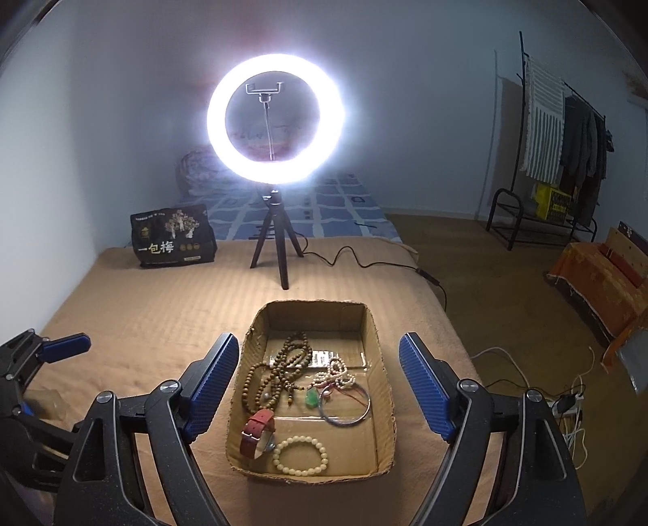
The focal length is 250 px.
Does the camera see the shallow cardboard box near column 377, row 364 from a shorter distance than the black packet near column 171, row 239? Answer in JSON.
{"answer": true}
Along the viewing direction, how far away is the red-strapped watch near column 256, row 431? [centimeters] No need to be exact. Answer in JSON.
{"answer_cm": 21}
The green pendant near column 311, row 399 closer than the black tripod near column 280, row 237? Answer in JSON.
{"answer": true}
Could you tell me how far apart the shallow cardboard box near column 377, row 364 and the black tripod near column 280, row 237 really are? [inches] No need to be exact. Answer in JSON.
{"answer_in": 13}
